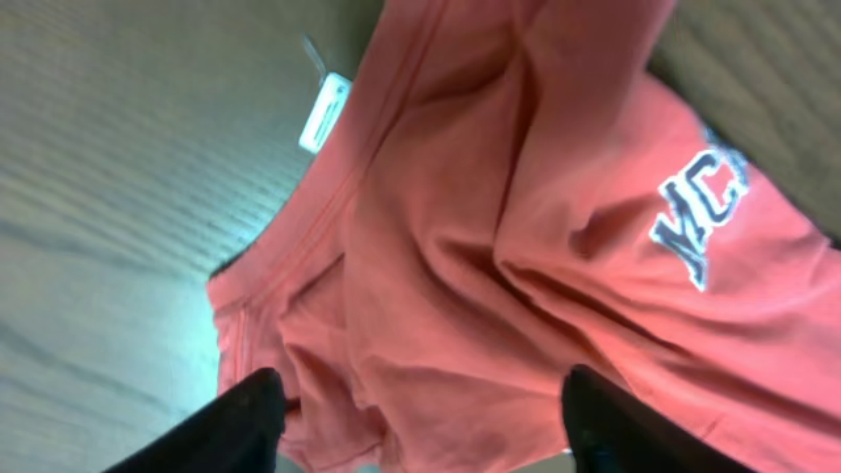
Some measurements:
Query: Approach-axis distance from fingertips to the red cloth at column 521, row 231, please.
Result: 10 centimeters
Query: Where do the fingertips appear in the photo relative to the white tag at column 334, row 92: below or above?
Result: below
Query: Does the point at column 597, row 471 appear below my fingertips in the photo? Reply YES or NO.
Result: YES
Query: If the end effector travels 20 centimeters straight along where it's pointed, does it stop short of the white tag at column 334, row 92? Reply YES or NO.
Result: NO
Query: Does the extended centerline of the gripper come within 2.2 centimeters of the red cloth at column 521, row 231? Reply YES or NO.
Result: NO
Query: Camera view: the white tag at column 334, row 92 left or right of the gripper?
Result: left
